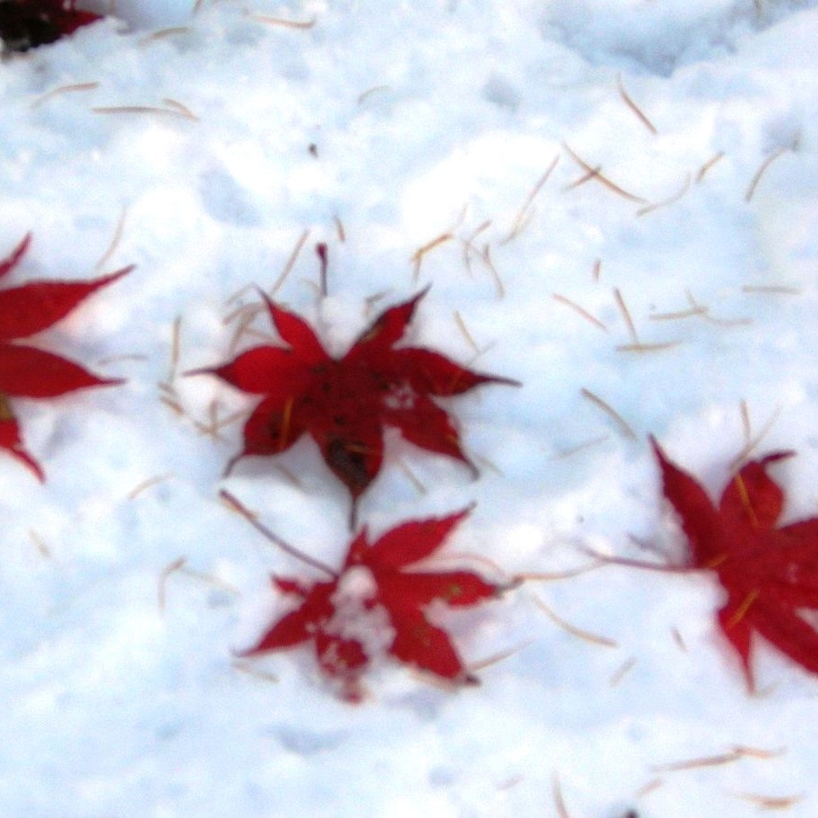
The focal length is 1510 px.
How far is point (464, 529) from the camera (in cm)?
30.6
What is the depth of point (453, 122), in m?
0.35
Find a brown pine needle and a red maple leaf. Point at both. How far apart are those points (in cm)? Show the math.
Brown pine needle: pixel (146, 109), depth ≈ 34.5 cm
Red maple leaf: pixel (349, 396), depth ≈ 31.0 cm
Difference across the image ≈ 7.9 cm
Depth difference = 34.5 − 31.0 = 3.5 cm
Distance = √(difference across the image² + depth difference²) = √(7.9² + 3.5²) = 8.6 cm
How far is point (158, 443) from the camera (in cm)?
31.3
